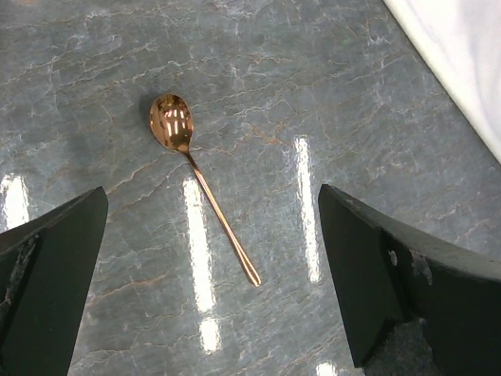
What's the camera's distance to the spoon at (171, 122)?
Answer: 31.9 centimetres
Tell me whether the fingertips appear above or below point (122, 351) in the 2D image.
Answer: above
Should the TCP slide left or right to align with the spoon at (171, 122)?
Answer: left
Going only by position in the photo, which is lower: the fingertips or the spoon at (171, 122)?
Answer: the fingertips
